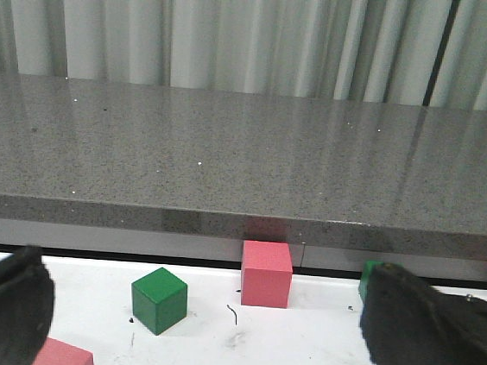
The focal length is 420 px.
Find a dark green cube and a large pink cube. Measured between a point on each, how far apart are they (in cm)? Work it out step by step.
Dark green cube: pixel (159, 293), depth ≈ 47.9 cm
Large pink cube: pixel (266, 272), depth ≈ 51.4 cm
Offset in the image plane ≈ 12.6 cm
Depth offset = 51.4 - 47.9 = 3.5 cm
Straight-line distance = sqrt(offset in the image plane^2 + depth offset^2) = sqrt(12.6^2 + 3.5^2) = 13.1 cm
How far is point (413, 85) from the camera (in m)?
1.101
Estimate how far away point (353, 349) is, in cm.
48.9
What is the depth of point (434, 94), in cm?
111.4
